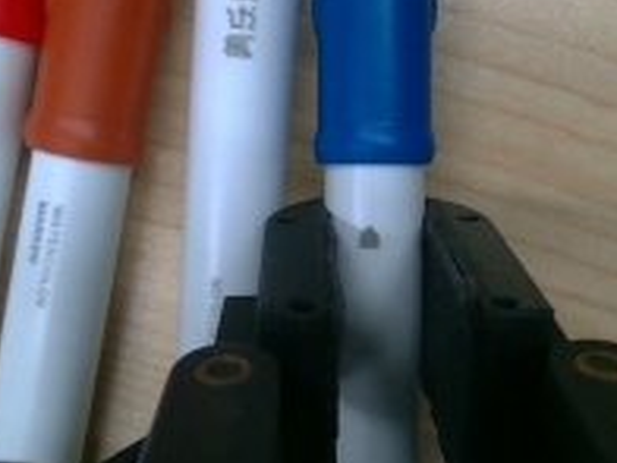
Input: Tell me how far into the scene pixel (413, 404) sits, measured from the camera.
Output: 8.5cm
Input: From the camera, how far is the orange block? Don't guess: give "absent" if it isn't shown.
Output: absent
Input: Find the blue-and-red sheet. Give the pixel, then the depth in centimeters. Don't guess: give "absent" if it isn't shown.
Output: absent
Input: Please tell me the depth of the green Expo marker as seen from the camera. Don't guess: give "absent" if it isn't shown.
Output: absent
